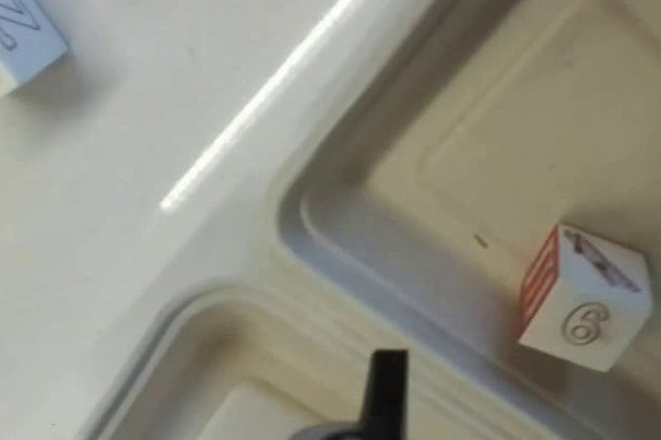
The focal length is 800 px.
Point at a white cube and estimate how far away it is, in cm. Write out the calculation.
Pixel: (586, 298)
Opposite edges: (564, 359), (609, 240)
Size in the image = √((609 - 564)² + (359 - 240)²) = 127 px
True size ≈ 4.0 cm
Depth = focal length · true size / size in the image = 800 · 4.0 / 127 = 25.2 cm
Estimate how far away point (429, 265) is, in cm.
26.8
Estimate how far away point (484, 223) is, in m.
0.258
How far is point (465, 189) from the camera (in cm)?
25.1
